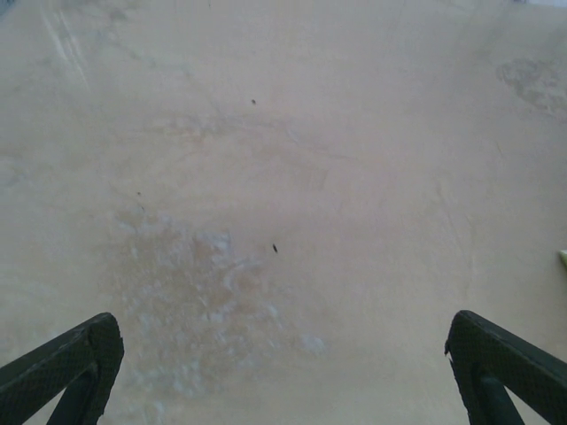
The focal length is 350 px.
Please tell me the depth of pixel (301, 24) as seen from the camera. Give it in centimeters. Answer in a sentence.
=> Relative to the camera, pixel (301, 24) sits at a depth of 33.6 centimeters.
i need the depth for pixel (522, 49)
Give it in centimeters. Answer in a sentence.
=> In this image, the depth of pixel (522, 49) is roughly 35.0 centimeters.
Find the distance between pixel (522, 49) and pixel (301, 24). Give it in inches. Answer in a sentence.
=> Measured point to point, pixel (522, 49) and pixel (301, 24) are 9.0 inches apart.
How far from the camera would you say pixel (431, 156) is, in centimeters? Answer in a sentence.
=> Pixel (431, 156) has a depth from the camera of 26.1 centimeters.
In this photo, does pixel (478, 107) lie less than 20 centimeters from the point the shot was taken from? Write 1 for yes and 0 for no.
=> 0
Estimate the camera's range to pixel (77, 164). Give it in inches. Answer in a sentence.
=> The estimated depth of pixel (77, 164) from the camera is 9.0 inches.
